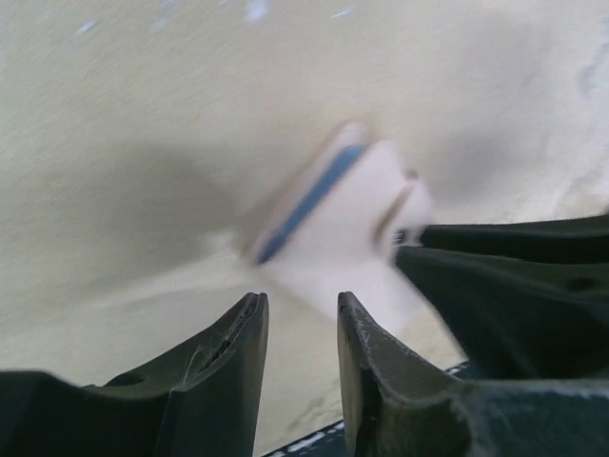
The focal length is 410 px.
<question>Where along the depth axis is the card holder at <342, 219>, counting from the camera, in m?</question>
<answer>0.175m.</answer>
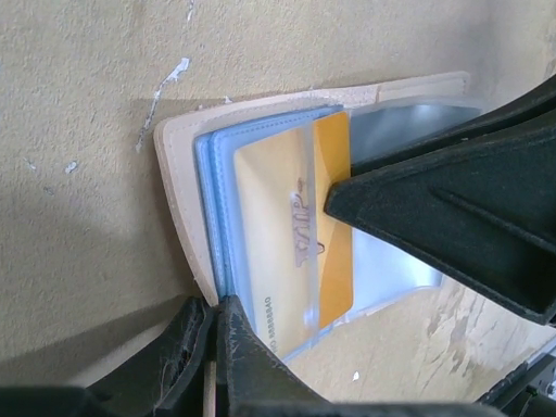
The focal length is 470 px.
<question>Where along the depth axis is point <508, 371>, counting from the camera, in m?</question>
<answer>0.451m.</answer>
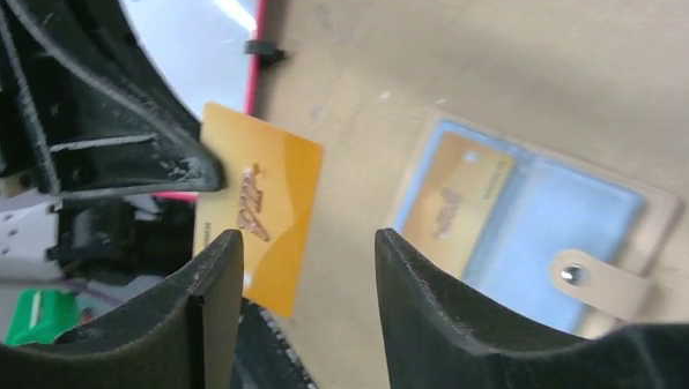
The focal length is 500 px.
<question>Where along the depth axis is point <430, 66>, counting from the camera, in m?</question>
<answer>0.363m.</answer>
